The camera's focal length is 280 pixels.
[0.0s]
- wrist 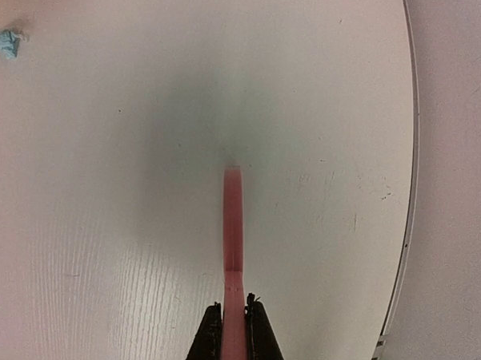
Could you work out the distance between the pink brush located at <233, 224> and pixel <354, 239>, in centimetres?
14.6
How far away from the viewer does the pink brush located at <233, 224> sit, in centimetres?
25.9
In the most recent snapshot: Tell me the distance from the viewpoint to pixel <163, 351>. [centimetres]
23.4
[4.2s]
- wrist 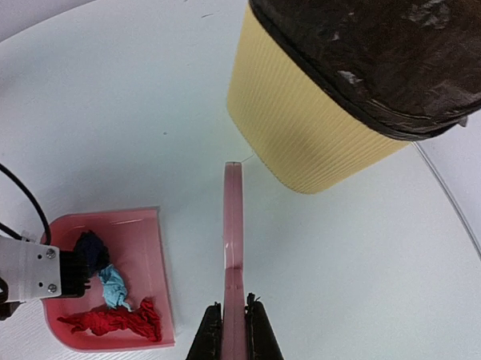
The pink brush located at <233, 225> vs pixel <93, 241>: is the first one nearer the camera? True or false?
True.
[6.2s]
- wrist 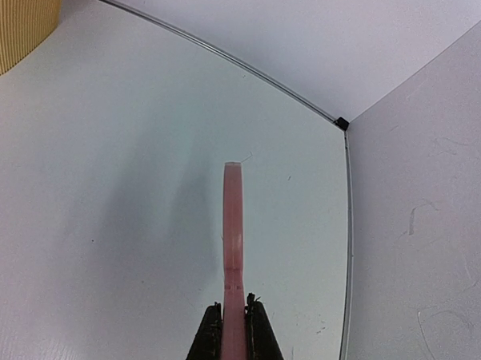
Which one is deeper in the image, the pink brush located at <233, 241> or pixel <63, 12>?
pixel <63, 12>
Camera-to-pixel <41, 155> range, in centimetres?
25.5
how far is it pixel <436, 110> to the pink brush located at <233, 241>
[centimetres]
46.0
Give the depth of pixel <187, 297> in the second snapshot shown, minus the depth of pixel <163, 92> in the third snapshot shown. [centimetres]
-11.3
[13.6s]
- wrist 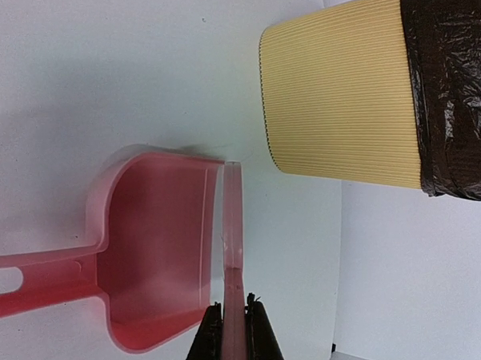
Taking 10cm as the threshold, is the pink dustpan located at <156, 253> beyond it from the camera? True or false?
True.
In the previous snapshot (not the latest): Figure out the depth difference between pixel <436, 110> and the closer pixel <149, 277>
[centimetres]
12.3
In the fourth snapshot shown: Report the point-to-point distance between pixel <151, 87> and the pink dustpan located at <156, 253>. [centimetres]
12.4
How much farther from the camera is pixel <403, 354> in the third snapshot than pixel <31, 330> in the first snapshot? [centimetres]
8.0
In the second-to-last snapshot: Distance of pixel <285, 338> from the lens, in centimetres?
30.6
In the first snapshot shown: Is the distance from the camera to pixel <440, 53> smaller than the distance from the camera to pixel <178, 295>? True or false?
False.
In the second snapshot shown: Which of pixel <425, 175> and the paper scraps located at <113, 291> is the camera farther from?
pixel <425, 175>
